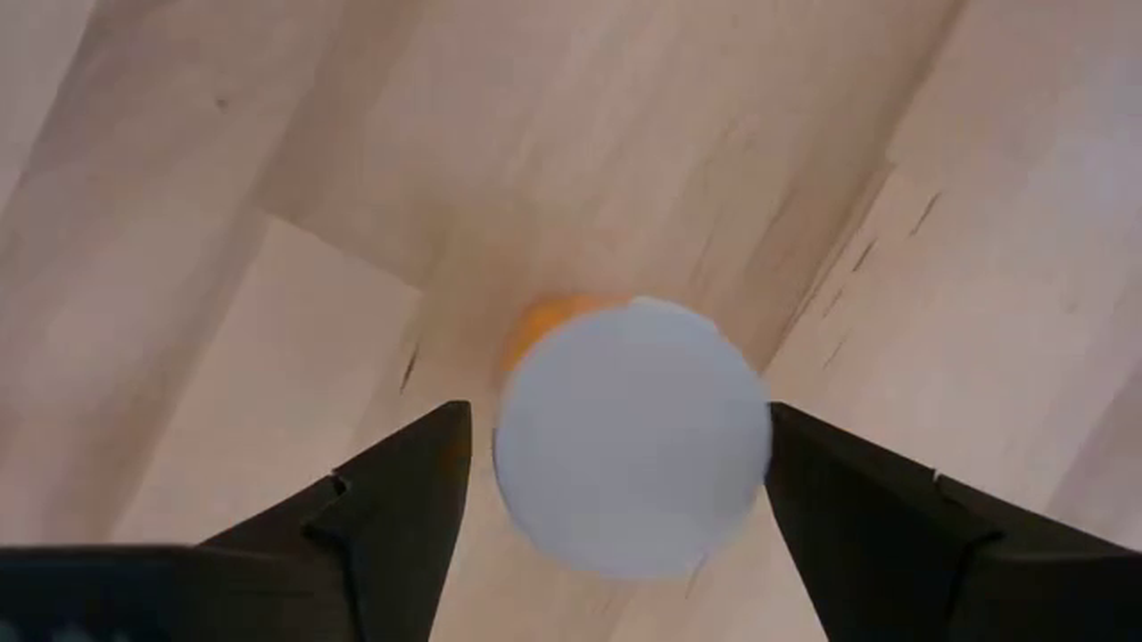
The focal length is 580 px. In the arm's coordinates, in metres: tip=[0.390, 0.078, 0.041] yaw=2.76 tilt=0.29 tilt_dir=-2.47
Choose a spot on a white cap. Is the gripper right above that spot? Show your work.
White cap: at (632, 434)
Where the gripper would land: (623, 421)
Error right in the image ≈ -0.005 m
Error up in the image ≈ 0.004 m
Image right, in the arm's axes = (cos(yaw), sin(yaw)) = (cos(2.76), sin(2.76)) = (-0.928, 0.372)
Image up, in the arm's axes = (-sin(yaw), cos(yaw)) = (-0.372, -0.928)
Move = error right * image right + error up * image up = -0.005 * (-0.928, 0.372) + 0.004 * (-0.372, -0.928) = (0.003, -0.006) m
Target = tip + move = (0.390, 0.078) + (0.003, -0.006) = (0.393, 0.072) m
Distance to move = sqrt(0.003^2 + (-0.006)^2) = 0.007 m
Lined up (within 0.02 m)? 0.007 < 0.02, so yes
